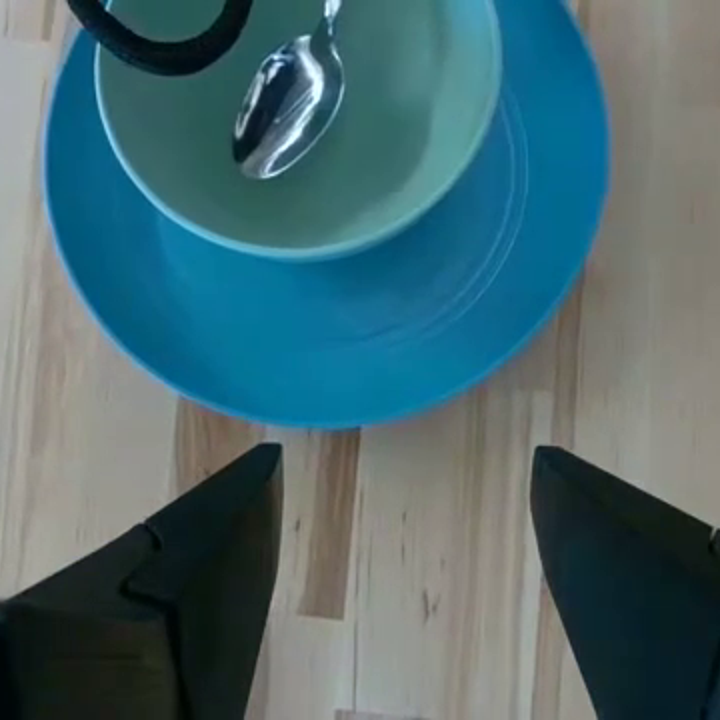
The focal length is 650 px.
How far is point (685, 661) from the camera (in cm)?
6.6
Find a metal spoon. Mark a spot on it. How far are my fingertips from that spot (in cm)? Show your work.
Where the fingertips would meet: at (420, 479), depth ≈ 11.0 cm
Metal spoon: at (291, 103), depth ≈ 27.8 cm
Ahead = object depth - fingertip depth = 27.8 - 11.0 = 16.8 cm
Right of the fingertips ≈ -4.0 cm
Down from the fingertips ≈ -13.3 cm
Distance = sqrt(ahead^2 + right^2 + down^2) = sqrt(16.8^2 + (-4.0)^2 + (-13.3)^2) = 21.8 cm
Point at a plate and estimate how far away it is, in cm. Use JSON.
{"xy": [341, 343], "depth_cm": 29.9}
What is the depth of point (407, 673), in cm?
29.5
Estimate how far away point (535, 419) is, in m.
0.301
